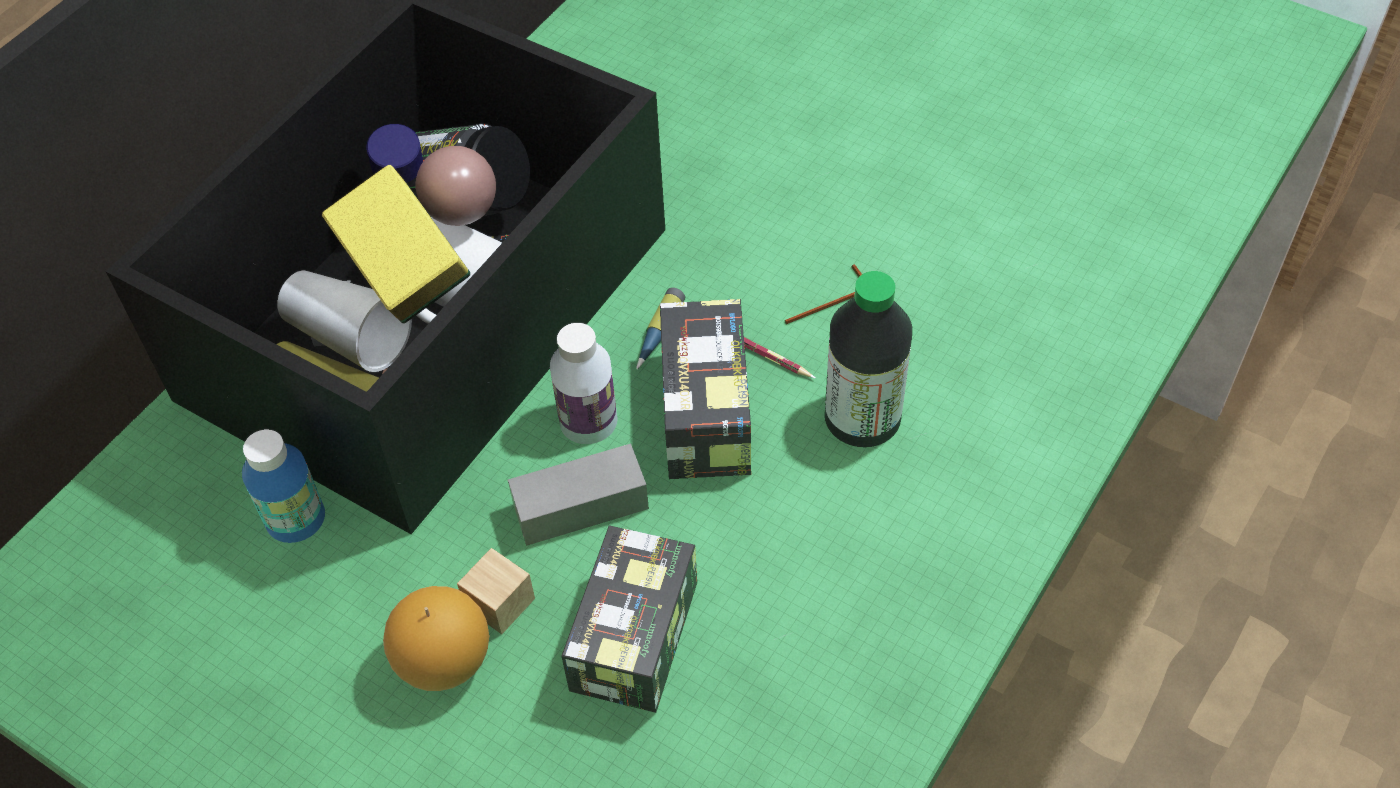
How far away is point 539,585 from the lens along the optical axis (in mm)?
1223

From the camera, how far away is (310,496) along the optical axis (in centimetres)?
122.8

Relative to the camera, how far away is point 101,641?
3.951 ft

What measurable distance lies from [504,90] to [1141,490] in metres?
1.081

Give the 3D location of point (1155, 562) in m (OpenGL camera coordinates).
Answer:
(0.581, -0.215, -1.995)

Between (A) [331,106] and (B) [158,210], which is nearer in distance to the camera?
(A) [331,106]

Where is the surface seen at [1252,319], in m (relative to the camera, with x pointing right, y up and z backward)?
(0.689, 0.093, -1.950)

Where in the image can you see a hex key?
(825,305)

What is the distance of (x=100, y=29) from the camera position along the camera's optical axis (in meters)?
1.383

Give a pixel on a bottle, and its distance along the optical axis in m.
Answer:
(868,364), 1.200 m

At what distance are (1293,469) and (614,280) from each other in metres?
1.119

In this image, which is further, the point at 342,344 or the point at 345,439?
the point at 342,344

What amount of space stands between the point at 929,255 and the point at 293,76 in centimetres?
70.1

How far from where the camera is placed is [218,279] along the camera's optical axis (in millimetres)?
1305

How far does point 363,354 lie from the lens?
130.1cm

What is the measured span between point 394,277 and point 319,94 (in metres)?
0.203

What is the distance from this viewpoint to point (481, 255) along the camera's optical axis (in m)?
1.327

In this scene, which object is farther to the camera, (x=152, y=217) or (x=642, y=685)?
(x=152, y=217)

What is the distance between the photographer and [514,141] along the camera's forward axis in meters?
1.380
